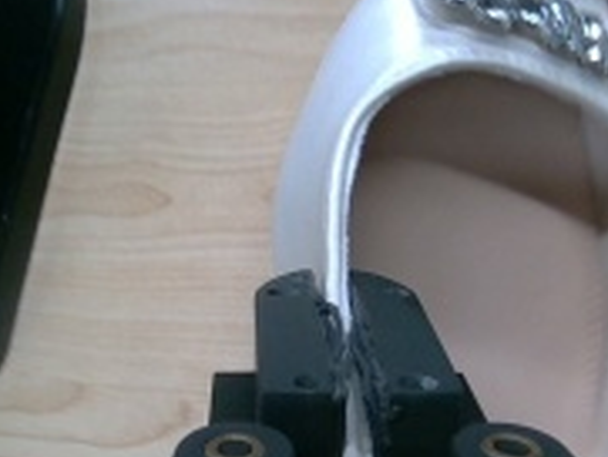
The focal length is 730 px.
Depth-wise, of point (545, 398) and point (404, 438), the nearer is point (404, 438).
A string stretched from the white shoe near (515, 246) to point (68, 119) would measure 6 inches.
Going straight from point (159, 1) to point (404, 438) covers 8 inches.
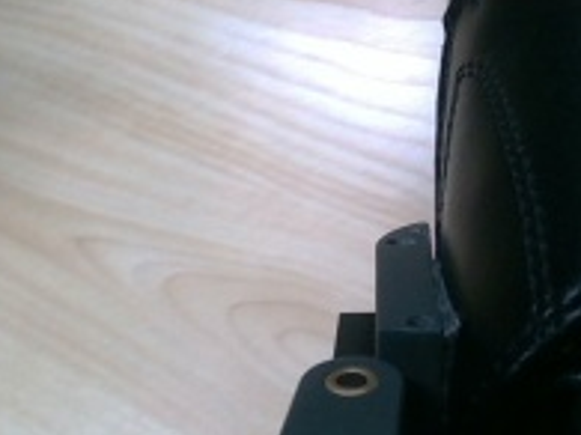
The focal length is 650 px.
Depth-wise, of point (207, 341) and point (540, 227), the nearer is point (540, 227).
A string stretched from point (52, 43) to point (40, 278) would measure 4 inches.
Going straight from point (534, 254) to point (64, 198) covers 9 inches.
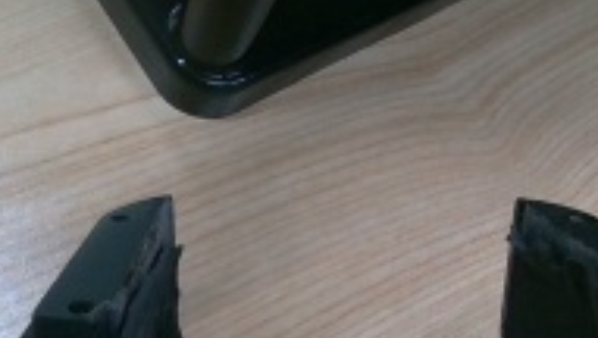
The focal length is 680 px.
Depth-wise, of point (489, 48) and point (42, 101), the nearer is point (42, 101).
A string stretched from point (392, 183) to point (499, 51) would measure 2 inches.
Going straight from point (489, 48) to point (42, 101) covers 5 inches.
